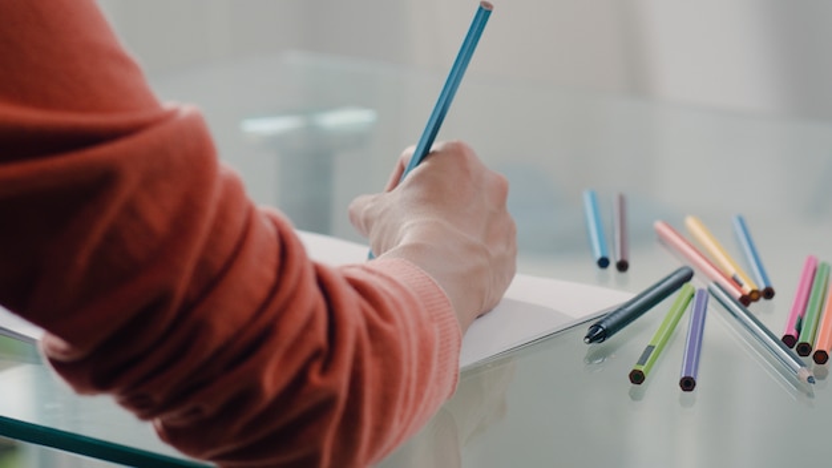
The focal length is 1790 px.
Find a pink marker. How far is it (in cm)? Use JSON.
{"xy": [800, 302], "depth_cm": 140.9}
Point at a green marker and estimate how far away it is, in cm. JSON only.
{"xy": [662, 335], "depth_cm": 134.6}
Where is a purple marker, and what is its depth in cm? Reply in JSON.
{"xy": [694, 341], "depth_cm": 133.1}
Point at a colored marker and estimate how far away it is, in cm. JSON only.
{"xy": [637, 306], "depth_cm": 138.5}
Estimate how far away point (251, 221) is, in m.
1.05
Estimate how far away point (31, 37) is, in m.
1.02
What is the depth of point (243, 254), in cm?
103.9
